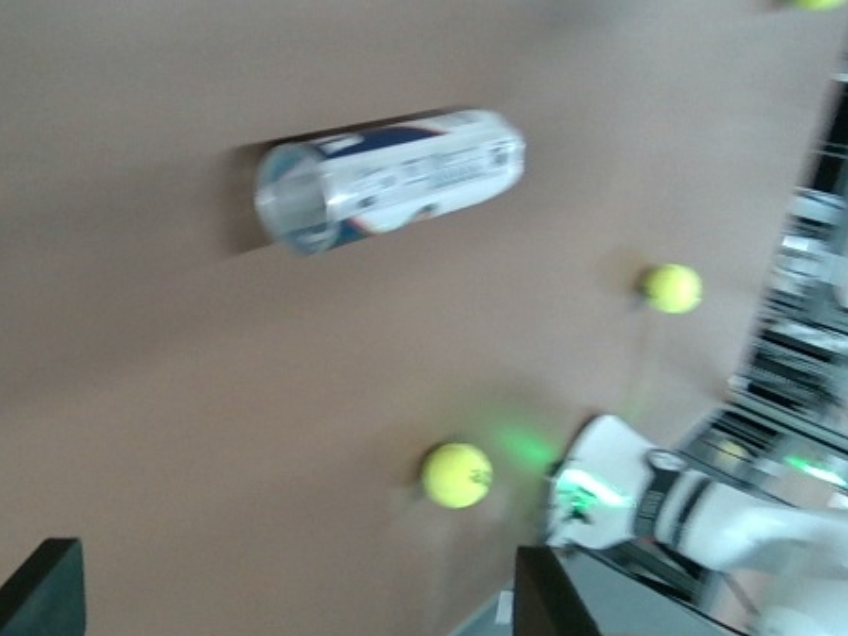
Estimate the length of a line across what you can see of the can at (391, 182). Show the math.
Physical span ≈ 7.1 cm
Opposite edges: (380, 126), (400, 226)
Span in pixels = √((400 - 380)² + (226 - 126)²) = 102 px
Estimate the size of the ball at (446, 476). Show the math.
Physical span ≈ 7.3 cm
Opposite edges: (422, 476), (491, 476)
Span in pixels = 491 - 422 = 69 px
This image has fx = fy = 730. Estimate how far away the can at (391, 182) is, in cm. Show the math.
Depth = focal length · physical span / span in pixels = 730 · 7.1 / 102 = 50.8 cm
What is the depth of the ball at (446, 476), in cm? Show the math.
Depth = focal length · physical span / span in pixels = 730 · 7.3 / 69 = 77.2 cm
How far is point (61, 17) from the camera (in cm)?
37.4
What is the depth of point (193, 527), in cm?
57.6
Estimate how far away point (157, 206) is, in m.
0.453
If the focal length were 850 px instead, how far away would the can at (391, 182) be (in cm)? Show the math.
Depth = focal length · physical span / span in pixels = 850 · 7.1 / 102 = 59.2 cm
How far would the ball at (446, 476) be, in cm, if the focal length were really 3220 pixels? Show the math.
Depth = focal length · physical span / span in pixels = 3220 · 7.3 / 69 = 340.7 cm
